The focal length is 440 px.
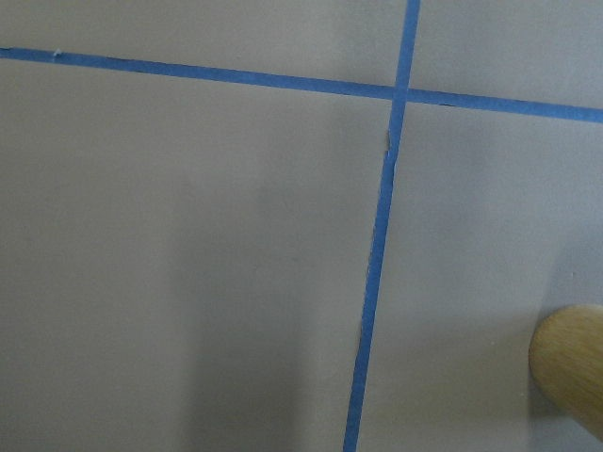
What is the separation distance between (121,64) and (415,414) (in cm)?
36.5

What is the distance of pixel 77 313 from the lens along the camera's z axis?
35.9 centimetres

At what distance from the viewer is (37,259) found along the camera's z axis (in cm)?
36.2

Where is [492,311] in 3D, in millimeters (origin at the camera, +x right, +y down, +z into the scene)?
(144, 66, 330)

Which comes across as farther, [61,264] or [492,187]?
[61,264]

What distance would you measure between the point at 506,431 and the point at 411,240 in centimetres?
16.1

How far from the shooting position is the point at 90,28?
36.0 centimetres

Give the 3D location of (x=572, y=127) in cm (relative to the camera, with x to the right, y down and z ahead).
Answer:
(20.2, -7.3, 32.5)

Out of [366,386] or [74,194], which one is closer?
[366,386]

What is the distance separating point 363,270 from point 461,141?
124 mm

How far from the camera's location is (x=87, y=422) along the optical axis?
0.357 m

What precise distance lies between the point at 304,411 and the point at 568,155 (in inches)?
11.04

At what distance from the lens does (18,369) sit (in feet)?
1.192

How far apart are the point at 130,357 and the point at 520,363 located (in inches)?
12.03

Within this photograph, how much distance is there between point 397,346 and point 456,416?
6.9 cm

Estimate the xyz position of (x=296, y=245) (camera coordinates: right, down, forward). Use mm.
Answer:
(-5, 16, 343)

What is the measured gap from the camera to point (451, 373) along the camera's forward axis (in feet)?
1.089

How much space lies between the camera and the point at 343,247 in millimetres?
340

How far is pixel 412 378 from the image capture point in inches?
13.17

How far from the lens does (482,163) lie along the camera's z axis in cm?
33.1
